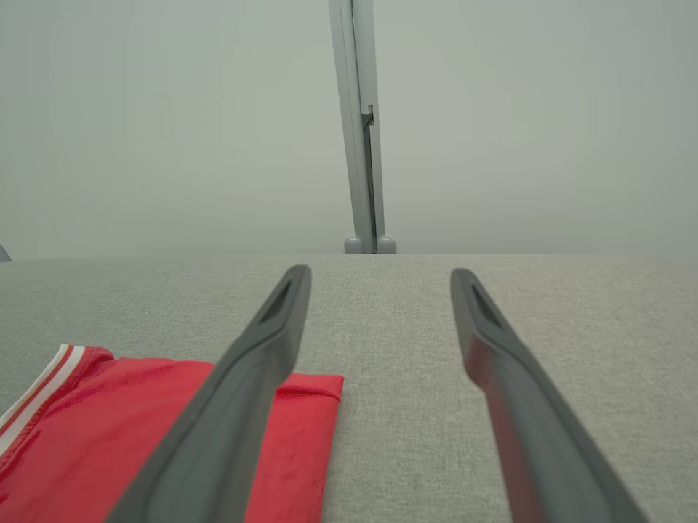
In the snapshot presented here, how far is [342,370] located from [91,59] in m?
0.757

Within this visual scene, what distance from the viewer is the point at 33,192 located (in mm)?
853

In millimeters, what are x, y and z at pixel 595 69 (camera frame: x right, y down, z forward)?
(384, -301, 506)

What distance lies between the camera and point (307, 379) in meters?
0.246

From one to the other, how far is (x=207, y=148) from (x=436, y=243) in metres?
0.490

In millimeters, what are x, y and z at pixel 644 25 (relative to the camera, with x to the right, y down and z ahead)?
(435, -350, 463)

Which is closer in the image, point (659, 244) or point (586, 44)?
point (586, 44)

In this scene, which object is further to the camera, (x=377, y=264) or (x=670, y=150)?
(x=670, y=150)

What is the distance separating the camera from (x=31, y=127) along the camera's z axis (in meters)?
0.766

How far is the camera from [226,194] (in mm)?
760

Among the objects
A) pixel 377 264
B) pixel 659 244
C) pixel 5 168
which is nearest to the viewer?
pixel 377 264

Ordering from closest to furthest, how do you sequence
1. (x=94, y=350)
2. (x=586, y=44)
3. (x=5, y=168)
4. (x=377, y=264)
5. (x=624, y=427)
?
(x=624, y=427)
(x=94, y=350)
(x=377, y=264)
(x=586, y=44)
(x=5, y=168)

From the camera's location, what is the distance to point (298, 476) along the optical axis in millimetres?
197

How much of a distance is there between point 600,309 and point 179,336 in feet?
1.278

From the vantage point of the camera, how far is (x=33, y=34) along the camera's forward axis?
0.665 m

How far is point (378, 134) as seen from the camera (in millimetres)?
634

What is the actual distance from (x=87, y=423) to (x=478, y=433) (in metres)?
0.249

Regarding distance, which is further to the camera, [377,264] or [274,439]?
[377,264]

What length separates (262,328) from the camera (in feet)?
0.273

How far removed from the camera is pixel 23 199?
34.25 inches

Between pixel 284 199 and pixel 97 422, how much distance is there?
1.817 ft

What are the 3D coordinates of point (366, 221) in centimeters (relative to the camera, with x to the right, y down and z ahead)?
(3.8, -8.3, 73.5)

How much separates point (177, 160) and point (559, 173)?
2.407 feet
